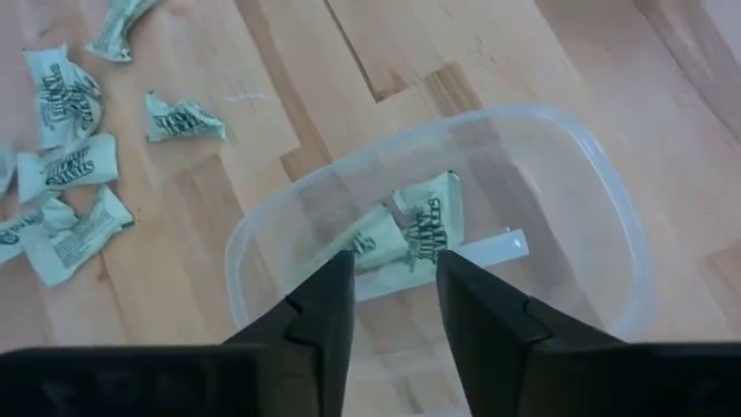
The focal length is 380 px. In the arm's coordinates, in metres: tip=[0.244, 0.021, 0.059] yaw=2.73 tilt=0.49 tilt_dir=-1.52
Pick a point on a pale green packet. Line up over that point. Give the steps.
Pale green packet: pixel (176, 121)
Where the gripper would land: (423, 258)
Error right in the picture ≈ -0.128 m
Error up in the picture ≈ 0.070 m
Picture right, in the arm's axes = (cos(yaw), sin(yaw)) = (cos(2.73), sin(2.73)) = (-0.916, 0.400)
Picture up, in the arm's axes = (-sin(yaw), cos(yaw)) = (-0.400, -0.916)
Move = error right × picture right + error up × picture up = -0.128 × (-0.916, 0.400) + 0.070 × (-0.400, -0.916) = (0.089, -0.115) m
New position = tip + move = (0.244, 0.021) + (0.089, -0.115) = (0.333, -0.094) m
Distance to move = √(0.089² + (-0.115)²) = 0.145 m
Lined up to begin with (within 0.02 m)? 0.145 ≥ 0.02, so no
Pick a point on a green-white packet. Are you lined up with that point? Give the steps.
Green-white packet: pixel (58, 253)
Where the gripper would land: (423, 258)
Error right in the picture ≈ -0.201 m
Error up in the picture ≈ 0.000 m
Picture right, in the arm's axes = (cos(yaw), sin(yaw)) = (cos(2.73), sin(2.73)) = (-0.916, 0.400)
Picture up, in the arm's axes = (-sin(yaw), cos(yaw)) = (-0.400, -0.916)
Move = error right × picture right + error up × picture up = -0.201 × (-0.916, 0.400) + 0.000 × (-0.400, -0.916) = (0.184, -0.080) m
New position = tip + move = (0.244, 0.021) + (0.184, -0.080) = (0.428, -0.059) m
Distance to move = √(0.184² + (-0.080)²) = 0.201 m
Lined up (within 0.02 m)? 0.201 ≥ 0.02, so no
